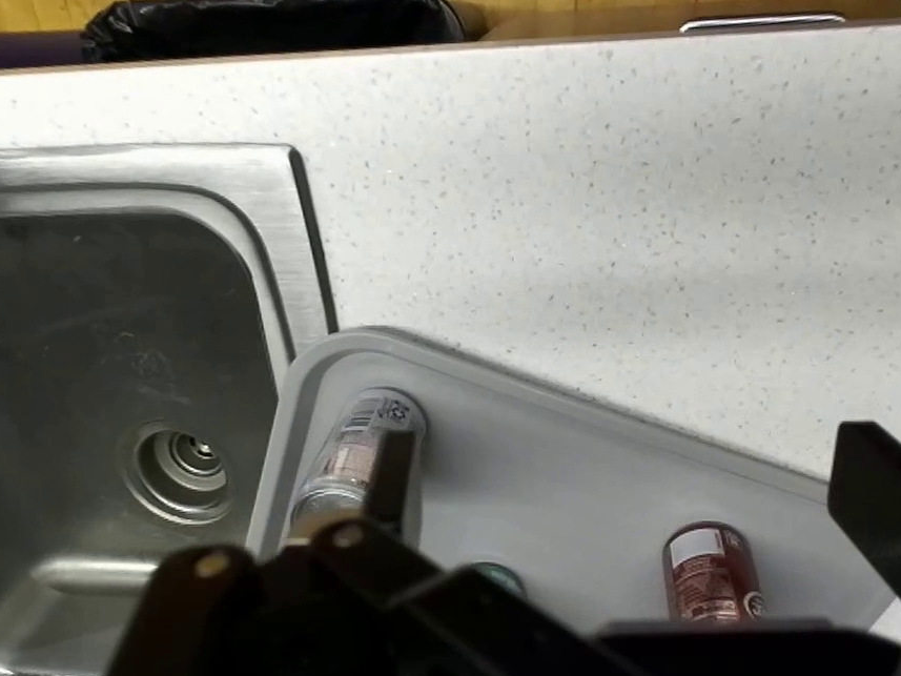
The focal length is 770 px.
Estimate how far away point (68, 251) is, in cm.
61.8
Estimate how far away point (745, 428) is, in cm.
47.0
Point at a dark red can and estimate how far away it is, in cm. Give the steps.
Position in the image: (707, 553)
Endpoints: (667, 578), (754, 567)
Size in pixels = √((754 - 667)² + (578 - 567)²) = 88 px
Real size ≈ 5.2 cm
Depth = focal length · real size / size in pixels = 770 · 5.2 / 88 = 45.5 cm
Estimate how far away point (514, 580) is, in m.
0.55
